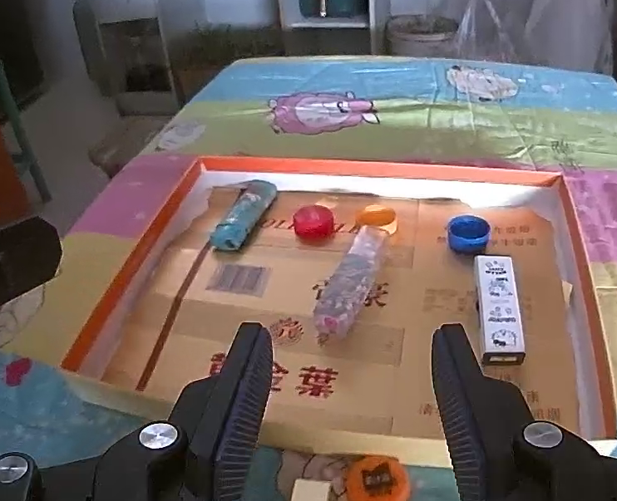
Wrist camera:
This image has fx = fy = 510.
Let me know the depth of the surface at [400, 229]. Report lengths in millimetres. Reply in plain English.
Measured from the camera, the surface at [400, 229] is 375 mm away.

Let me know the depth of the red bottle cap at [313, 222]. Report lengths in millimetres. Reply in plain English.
Measured from the camera, the red bottle cap at [313, 222] is 375 mm away.

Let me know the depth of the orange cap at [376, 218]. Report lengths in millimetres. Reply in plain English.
Measured from the camera, the orange cap at [376, 218] is 371 mm away.

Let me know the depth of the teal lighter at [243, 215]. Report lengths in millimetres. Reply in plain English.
Measured from the camera, the teal lighter at [243, 215] is 388 mm away.

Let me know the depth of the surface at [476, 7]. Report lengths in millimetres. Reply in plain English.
Measured from the camera, the surface at [476, 7] is 1190 mm away.

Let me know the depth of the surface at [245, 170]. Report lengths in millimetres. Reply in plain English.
Measured from the camera, the surface at [245, 170] is 427 mm away.

